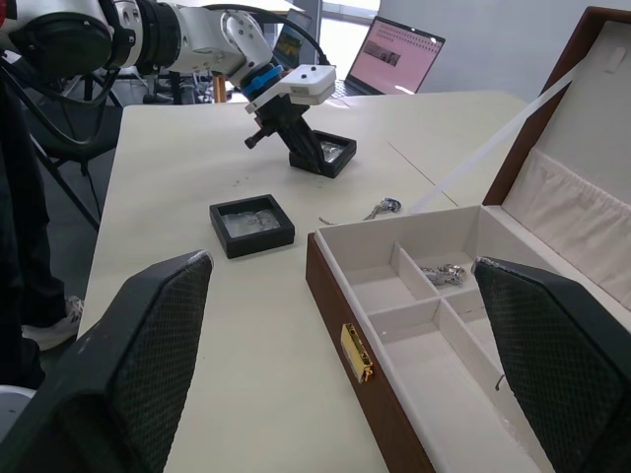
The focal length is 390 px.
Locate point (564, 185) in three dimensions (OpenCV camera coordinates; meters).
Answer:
(0.203, -0.041, 0.309)

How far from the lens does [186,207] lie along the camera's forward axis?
1.389ft

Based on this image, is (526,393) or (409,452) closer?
(526,393)

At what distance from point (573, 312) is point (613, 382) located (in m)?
0.01

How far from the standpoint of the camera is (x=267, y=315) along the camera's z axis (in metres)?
0.31

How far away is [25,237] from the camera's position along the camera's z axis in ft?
2.88

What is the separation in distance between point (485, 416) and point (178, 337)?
0.24 metres

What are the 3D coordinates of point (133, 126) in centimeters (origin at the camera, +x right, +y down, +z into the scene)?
(-27.6, -16.7, 58.7)

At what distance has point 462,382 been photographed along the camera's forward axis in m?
0.27

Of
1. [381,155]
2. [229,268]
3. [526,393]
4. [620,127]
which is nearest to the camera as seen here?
[526,393]

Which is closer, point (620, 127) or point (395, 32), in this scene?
point (620, 127)

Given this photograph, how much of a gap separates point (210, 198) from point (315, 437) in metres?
0.29

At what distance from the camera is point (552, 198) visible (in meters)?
0.32

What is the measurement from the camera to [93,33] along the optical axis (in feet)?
0.97

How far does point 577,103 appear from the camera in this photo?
30.4cm

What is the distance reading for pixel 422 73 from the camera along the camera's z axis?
3.533 feet

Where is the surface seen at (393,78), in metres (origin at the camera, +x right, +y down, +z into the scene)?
(0.241, -0.475, 1.155)

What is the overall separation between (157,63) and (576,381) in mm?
417

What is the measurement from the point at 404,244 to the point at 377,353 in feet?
0.48

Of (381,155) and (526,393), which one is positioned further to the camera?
(381,155)

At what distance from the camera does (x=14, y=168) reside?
32.13 inches

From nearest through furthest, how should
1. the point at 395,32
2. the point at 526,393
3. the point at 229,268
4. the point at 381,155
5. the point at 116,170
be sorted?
the point at 526,393 < the point at 229,268 < the point at 116,170 < the point at 381,155 < the point at 395,32

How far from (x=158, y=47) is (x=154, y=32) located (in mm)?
14
